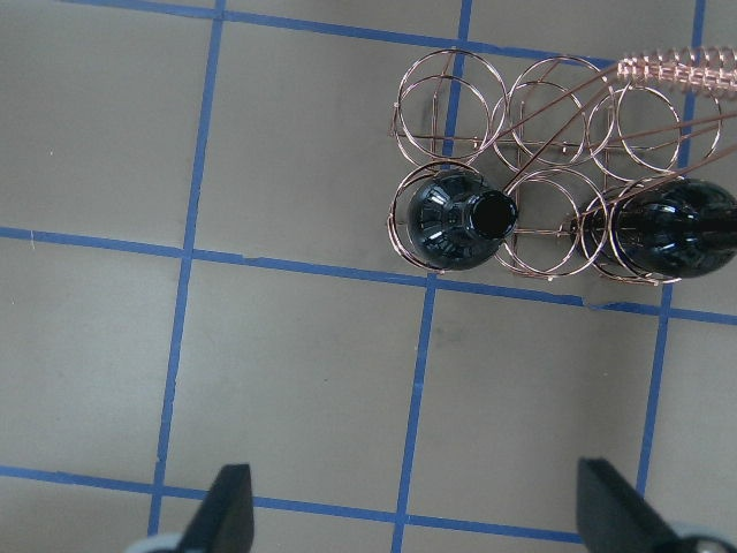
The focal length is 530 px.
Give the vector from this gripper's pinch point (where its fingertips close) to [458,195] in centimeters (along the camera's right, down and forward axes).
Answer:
(4.4, -11.1, 18.7)

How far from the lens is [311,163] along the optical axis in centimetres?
52.7

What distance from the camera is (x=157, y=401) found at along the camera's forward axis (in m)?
0.529

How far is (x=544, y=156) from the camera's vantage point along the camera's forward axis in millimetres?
533

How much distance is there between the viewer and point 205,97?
0.525 meters

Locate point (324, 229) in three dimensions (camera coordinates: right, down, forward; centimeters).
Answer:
(-5.1, -4.3, 52.9)

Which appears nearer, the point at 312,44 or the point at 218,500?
the point at 218,500

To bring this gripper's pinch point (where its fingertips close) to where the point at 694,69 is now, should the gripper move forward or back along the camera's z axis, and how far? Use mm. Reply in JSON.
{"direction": "forward", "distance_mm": 54}

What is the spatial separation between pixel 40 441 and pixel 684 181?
0.620 metres

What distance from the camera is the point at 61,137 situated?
1.718 feet

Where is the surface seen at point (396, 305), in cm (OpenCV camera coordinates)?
(2.1, 3.3, 53.1)

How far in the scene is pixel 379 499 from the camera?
20.98 inches

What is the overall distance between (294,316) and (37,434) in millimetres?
282

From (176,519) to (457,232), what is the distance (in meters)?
0.418

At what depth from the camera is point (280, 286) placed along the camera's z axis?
0.529 metres

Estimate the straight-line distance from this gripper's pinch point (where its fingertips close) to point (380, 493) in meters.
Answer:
0.406

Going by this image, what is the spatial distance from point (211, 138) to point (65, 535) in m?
0.423

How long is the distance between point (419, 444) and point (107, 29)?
51.4cm

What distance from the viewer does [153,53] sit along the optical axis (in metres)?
0.523

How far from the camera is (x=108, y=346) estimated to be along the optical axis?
527mm

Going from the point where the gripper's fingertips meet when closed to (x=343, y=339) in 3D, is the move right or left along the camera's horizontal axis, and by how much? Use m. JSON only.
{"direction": "left", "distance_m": 0.042}

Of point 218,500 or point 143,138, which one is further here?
point 143,138

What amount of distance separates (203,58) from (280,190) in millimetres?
151

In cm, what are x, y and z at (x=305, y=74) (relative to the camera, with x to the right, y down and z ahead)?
(-6.9, -19.7, 52.6)
